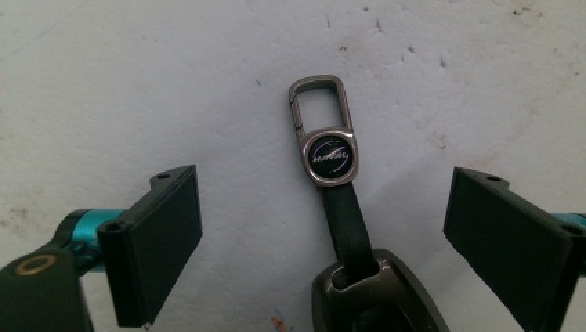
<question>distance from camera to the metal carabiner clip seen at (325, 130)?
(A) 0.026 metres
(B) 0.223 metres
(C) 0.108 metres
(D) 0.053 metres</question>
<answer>(C)</answer>
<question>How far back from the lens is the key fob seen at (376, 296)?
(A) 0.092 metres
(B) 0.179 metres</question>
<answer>(A)</answer>
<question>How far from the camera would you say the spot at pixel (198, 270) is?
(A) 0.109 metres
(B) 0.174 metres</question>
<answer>(A)</answer>
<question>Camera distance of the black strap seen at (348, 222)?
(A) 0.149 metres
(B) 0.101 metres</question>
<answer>(B)</answer>
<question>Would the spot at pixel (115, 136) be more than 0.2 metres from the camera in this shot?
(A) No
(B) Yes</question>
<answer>(A)</answer>
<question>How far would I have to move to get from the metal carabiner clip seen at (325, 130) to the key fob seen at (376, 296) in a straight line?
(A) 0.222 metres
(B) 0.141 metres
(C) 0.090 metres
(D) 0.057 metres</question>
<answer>(D)</answer>
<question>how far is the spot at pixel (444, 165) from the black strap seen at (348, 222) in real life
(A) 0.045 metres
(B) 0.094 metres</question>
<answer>(A)</answer>
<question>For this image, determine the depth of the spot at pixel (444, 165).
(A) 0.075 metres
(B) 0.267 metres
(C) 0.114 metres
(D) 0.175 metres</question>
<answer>(C)</answer>
